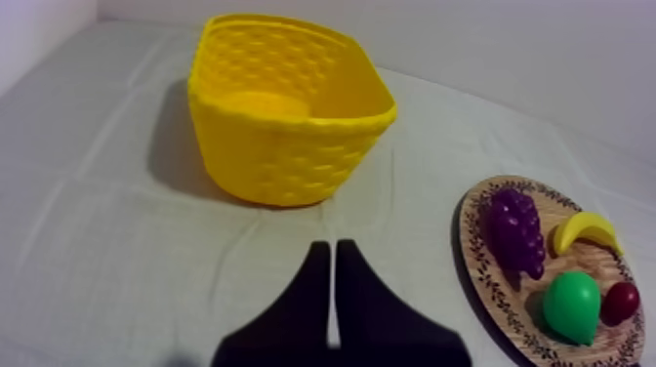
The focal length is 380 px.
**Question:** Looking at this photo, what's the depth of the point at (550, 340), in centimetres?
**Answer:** ~32cm.

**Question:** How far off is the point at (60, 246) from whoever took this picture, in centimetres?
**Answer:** ~28cm.

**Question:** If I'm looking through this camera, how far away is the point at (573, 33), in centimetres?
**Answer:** ~62cm.

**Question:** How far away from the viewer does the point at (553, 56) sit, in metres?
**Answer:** ~0.66m.

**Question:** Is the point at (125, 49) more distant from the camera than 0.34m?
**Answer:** Yes.

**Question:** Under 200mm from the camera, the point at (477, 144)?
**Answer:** No.

